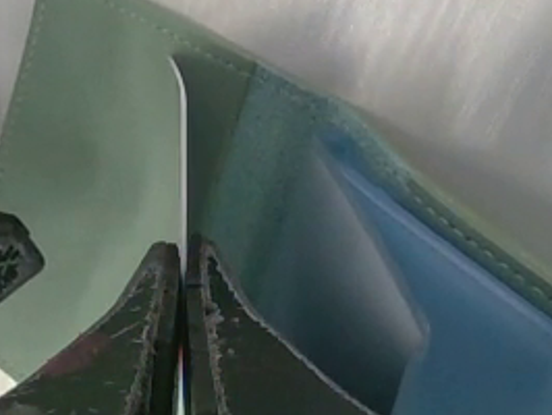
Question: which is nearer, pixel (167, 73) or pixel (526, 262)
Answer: Pixel (526, 262).

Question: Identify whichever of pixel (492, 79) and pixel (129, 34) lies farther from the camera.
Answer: It would be pixel (129, 34).

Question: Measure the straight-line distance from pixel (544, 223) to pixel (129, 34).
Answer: Just about 93 mm.

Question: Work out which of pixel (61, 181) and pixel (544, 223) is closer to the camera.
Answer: Pixel (544, 223) is in front.

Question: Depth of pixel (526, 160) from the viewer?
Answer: 141 mm.

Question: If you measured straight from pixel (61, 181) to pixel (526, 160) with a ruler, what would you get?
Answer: Approximately 109 mm.

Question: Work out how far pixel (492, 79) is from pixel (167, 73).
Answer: Roughly 68 mm in a straight line.

